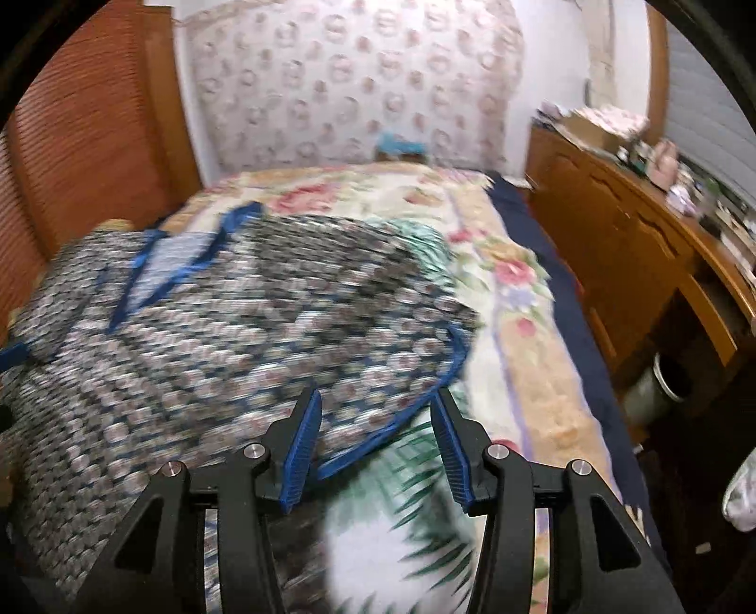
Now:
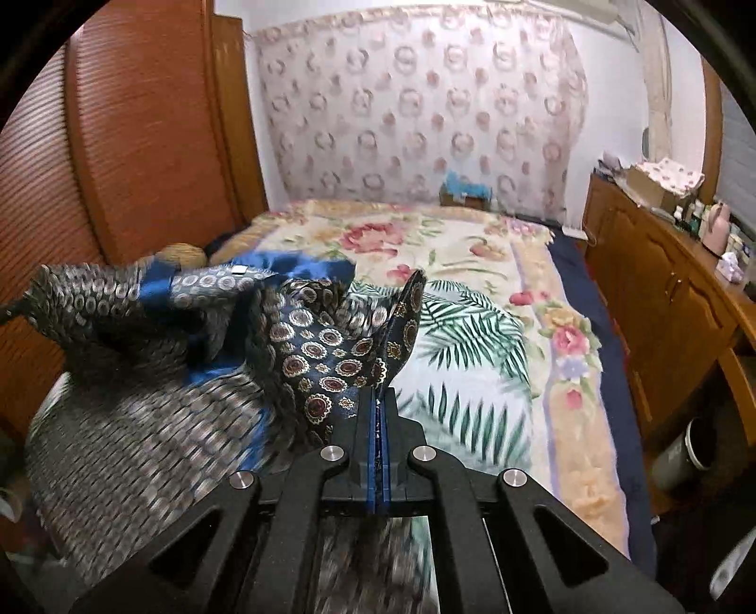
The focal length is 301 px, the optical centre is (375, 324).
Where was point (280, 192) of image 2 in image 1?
[214, 171]
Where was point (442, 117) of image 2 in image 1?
[374, 80]
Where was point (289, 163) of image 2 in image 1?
[222, 141]
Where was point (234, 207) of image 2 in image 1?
[168, 190]
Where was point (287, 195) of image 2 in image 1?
[221, 173]
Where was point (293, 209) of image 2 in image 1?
[226, 184]
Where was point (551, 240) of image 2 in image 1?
[489, 184]
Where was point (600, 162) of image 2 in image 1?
[539, 112]
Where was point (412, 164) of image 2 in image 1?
[345, 128]
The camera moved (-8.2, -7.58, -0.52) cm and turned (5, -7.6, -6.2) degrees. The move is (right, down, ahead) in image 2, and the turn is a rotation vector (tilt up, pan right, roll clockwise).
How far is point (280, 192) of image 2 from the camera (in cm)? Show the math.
Same point in image 1: (214, 171)
Lens distortion: too large to triangulate
Estimated depth ≈ 213.2 cm
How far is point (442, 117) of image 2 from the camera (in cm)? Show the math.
Same point in image 1: (374, 80)
Lens distortion: too large to triangulate
Estimated depth ≈ 150.3 cm
